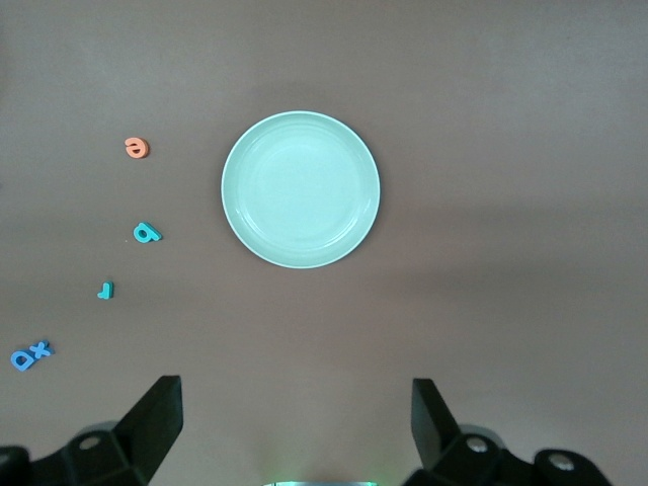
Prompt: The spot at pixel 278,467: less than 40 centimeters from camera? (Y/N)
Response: N

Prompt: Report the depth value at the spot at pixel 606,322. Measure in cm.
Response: approx. 56.6 centimeters

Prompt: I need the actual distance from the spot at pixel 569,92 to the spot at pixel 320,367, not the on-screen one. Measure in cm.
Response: approx. 49.6 centimeters

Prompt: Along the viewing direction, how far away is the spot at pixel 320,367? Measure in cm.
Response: approx. 59.0 centimeters

